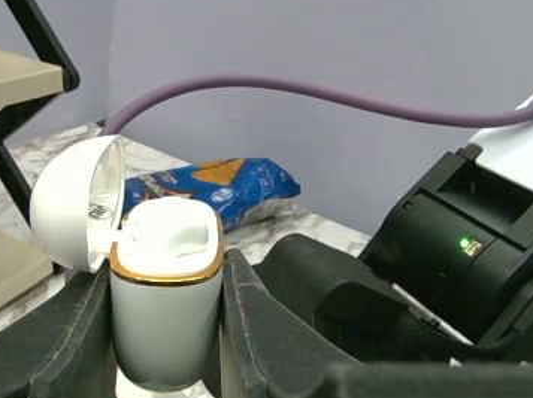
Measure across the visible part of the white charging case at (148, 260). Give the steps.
Physical span ≈ 5.0 cm
Opposite edges: (72, 146), (209, 353)
Apparent span = √((209 - 72)² + (353 - 146)²) = 248 px
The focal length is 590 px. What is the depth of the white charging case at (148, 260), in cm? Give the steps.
Depth = focal length · physical span / apparent span = 590 · 5.0 / 248 = 11.9 cm
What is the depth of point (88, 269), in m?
0.116
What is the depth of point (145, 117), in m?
1.042
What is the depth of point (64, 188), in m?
0.107
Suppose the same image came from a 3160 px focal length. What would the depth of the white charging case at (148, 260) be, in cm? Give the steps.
Depth = focal length · physical span / apparent span = 3160 · 5.0 / 248 = 63.7 cm
